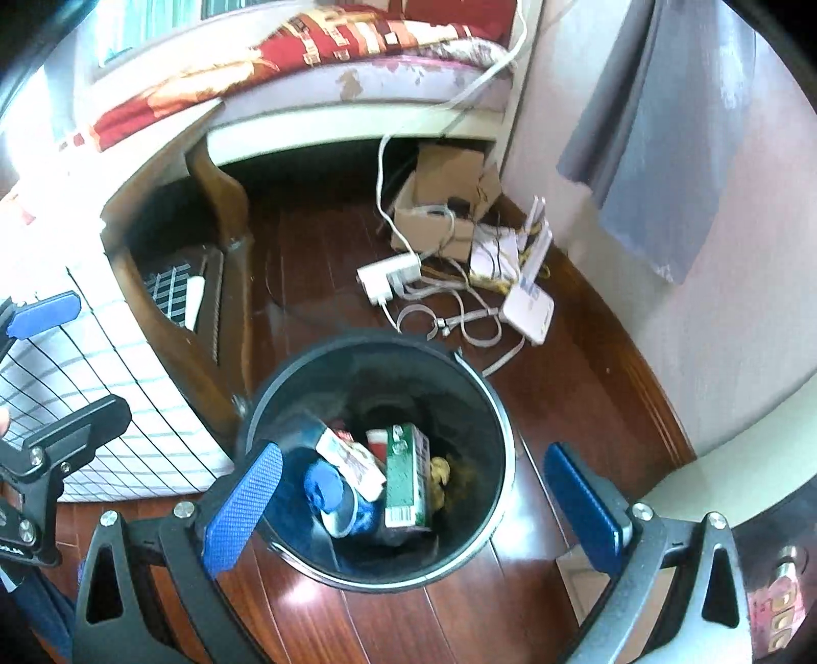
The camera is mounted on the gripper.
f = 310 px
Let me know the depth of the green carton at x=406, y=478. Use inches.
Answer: 14.1 in
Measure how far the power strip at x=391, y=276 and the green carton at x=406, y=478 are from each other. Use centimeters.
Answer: 42.4 cm
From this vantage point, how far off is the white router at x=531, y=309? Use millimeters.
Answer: 644 mm
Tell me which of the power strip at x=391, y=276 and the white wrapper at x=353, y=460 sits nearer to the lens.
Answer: the white wrapper
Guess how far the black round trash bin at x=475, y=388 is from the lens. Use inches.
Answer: 11.6 in
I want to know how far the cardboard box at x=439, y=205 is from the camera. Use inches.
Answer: 33.7 in
